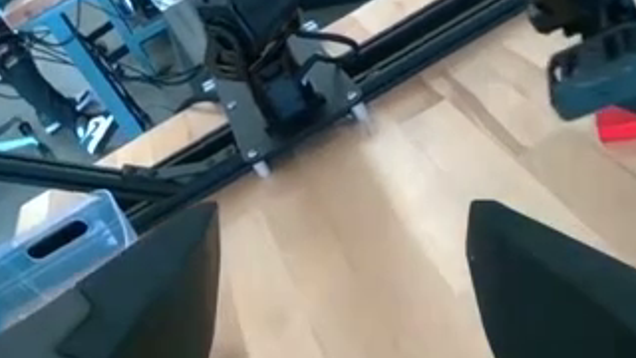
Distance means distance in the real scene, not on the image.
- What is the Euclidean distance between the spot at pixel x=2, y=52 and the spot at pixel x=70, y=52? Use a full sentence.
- Measured point to point, the spot at pixel x=2, y=52 and the spot at pixel x=70, y=52 are 20.3 centimetres apart.
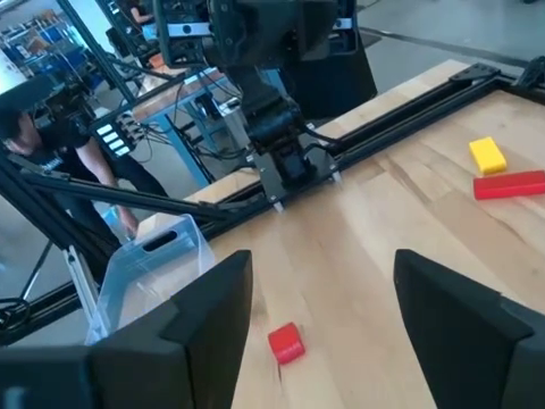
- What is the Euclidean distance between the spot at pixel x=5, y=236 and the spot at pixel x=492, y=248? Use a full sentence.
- Measured point to point, the spot at pixel x=5, y=236 and the spot at pixel x=492, y=248 are 440.1 centimetres apart.
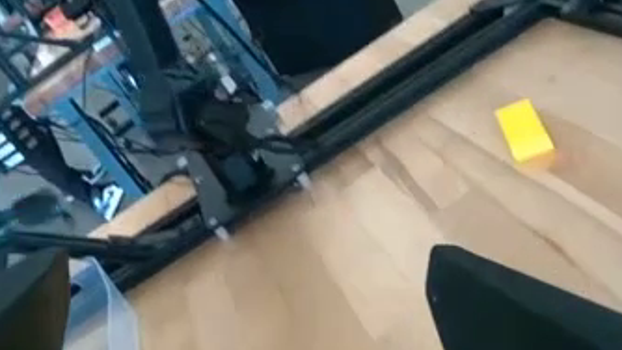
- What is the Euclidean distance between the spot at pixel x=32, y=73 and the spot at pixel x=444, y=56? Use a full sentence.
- Measured point to point, the spot at pixel x=32, y=73 and the spot at pixel x=444, y=56 are 161.1 centimetres apart.
